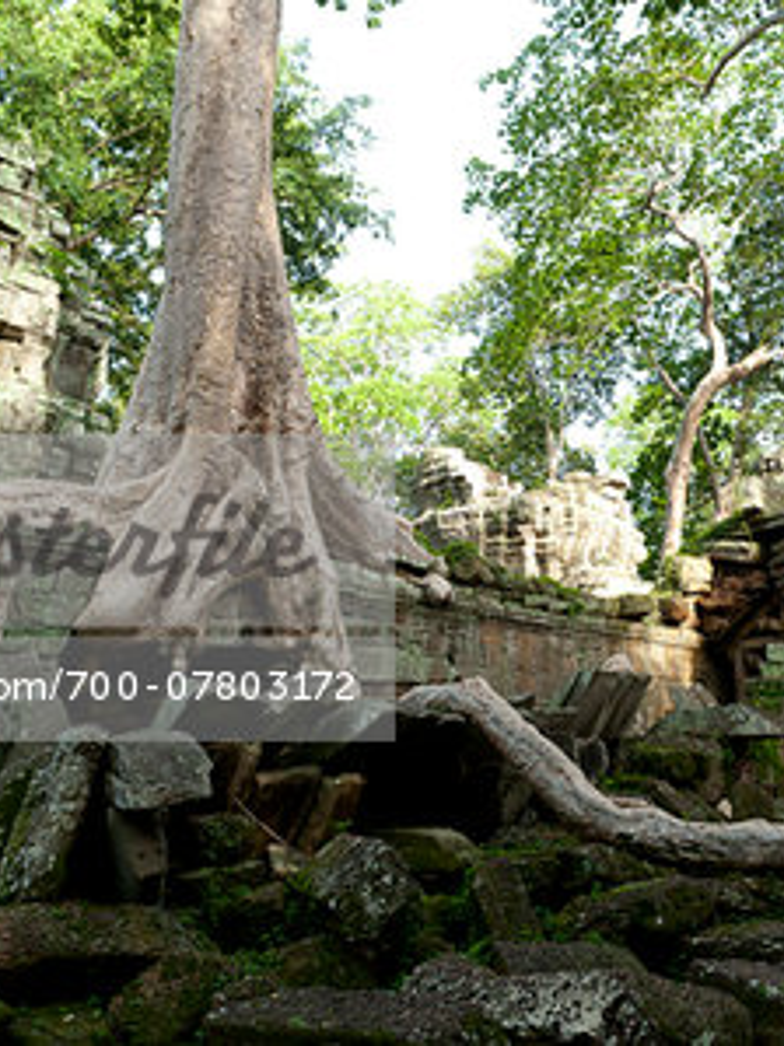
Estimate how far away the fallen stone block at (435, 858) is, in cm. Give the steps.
Endpoints: (378, 835), (479, 852)
Actual size ~ 34.2 cm
Apparent size = sqrt((479 - 378)**2 + (852 - 835)**2) = 102 px
Focal length ~ 930 px
Distance from the camera = focal length * actual size / apparent size = 930 * 34.2 / 102 = 311.8 cm
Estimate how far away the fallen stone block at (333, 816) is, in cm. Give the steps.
Endpoints: (346, 773), (311, 853)
Actual size ~ 30.2 cm
Apparent size = sqrt((346 - 311)**2 + (853 - 773)**2) = 87 px
Distance from the camera = focal length * actual size / apparent size = 930 * 30.2 / 87 = 322.8 cm
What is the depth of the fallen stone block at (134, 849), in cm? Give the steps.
Endpoints: (135, 811), (143, 901)
Actual size ~ 24.1 cm
Apparent size = sqrt((143 - 135)**2 + (901 - 811)**2) = 90 px
Distance from the camera = focal length * actual size / apparent size = 930 * 24.1 / 90 = 249.0 cm
